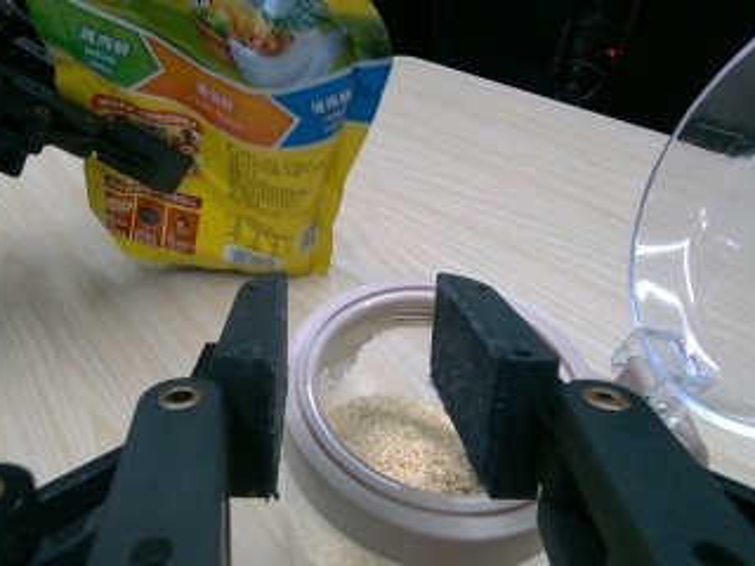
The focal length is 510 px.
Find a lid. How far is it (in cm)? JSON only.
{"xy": [725, 232], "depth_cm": 11.8}
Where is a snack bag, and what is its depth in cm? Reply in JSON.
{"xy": [246, 79], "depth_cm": 21.1}
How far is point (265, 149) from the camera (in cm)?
23.4
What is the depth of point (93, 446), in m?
0.219
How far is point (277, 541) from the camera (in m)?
0.188
